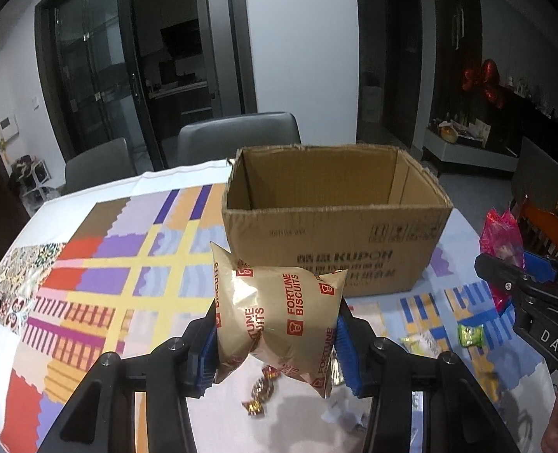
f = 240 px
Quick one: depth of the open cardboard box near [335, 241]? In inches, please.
Its depth is about 8.7 in.
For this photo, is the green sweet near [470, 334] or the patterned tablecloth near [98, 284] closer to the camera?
The closer one is the green sweet.
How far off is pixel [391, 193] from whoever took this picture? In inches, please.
Its depth is about 13.7 in.
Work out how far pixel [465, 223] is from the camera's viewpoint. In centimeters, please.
It's roughly 38.9 cm from the lens.
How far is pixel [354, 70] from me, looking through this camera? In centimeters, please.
Roughly 109.7 cm from the viewpoint.
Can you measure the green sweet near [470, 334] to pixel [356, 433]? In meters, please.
About 0.194 m apart.
